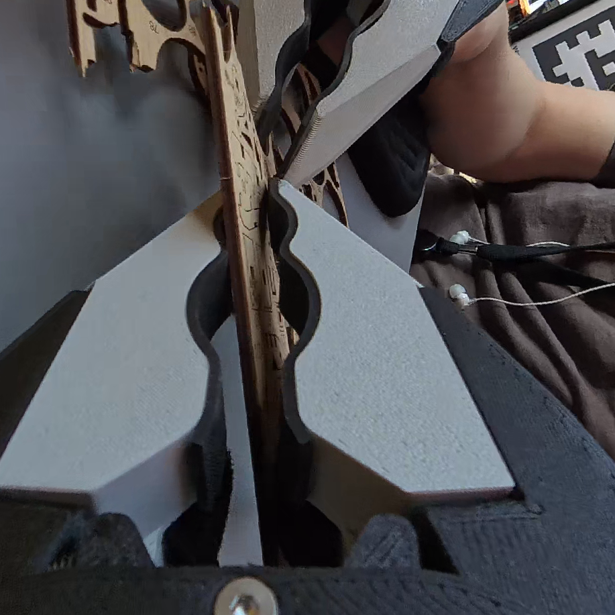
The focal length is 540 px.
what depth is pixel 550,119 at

44.1 centimetres

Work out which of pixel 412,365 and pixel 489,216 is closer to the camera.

pixel 412,365

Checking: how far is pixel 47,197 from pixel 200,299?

5.2 centimetres

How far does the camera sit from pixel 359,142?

28.4 centimetres

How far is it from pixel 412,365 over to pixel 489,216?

46.0 centimetres

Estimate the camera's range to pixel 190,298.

9.3 centimetres

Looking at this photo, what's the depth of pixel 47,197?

11.8 centimetres

